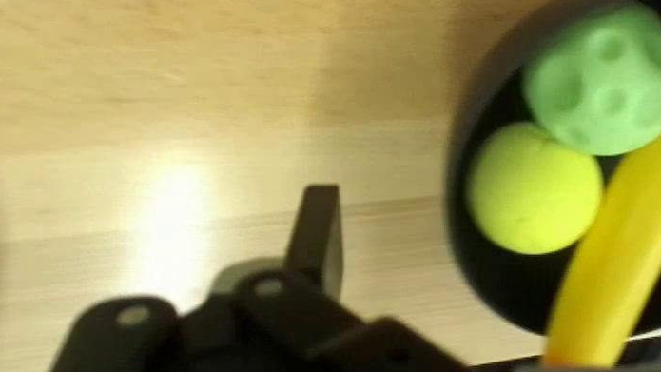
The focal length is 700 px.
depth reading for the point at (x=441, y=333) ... 0.371 m.
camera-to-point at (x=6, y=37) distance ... 0.295 m.
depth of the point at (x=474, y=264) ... 0.300 m.
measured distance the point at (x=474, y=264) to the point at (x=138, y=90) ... 0.160 m.
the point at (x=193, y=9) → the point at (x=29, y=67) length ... 0.069 m.
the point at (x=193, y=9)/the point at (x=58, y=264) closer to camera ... The point at (x=193, y=9).
